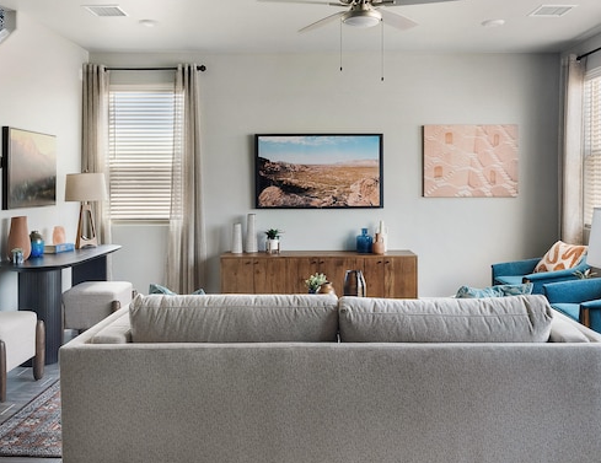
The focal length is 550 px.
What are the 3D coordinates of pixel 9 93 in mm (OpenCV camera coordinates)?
(-2315, -1096, 4411)

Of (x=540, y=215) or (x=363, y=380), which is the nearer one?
(x=363, y=380)

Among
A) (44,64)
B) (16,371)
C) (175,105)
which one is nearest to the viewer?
(16,371)

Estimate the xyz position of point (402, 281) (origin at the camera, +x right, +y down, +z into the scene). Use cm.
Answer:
(102, 50, 554)

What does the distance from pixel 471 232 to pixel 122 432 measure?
183 inches

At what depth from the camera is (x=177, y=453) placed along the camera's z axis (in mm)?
2254

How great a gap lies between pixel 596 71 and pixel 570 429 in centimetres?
417

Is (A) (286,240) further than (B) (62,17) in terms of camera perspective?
Yes

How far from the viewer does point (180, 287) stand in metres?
5.87

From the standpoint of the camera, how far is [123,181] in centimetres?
605

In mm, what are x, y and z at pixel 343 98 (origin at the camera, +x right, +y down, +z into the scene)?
(465, -1434, 5951)

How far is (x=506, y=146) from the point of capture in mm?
5966

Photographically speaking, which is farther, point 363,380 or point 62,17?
point 62,17

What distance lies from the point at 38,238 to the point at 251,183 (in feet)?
7.55

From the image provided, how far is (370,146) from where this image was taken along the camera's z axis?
5946 mm

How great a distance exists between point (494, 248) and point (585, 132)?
4.91ft

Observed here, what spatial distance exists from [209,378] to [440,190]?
4335 mm

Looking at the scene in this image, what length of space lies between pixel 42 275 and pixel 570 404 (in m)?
3.53

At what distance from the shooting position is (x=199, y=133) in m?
5.84

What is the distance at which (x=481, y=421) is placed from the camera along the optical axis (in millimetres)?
2216

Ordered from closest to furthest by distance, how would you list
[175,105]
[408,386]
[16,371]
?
[408,386]
[16,371]
[175,105]

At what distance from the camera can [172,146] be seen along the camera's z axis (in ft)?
19.6

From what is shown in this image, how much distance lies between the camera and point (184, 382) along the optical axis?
7.31 ft
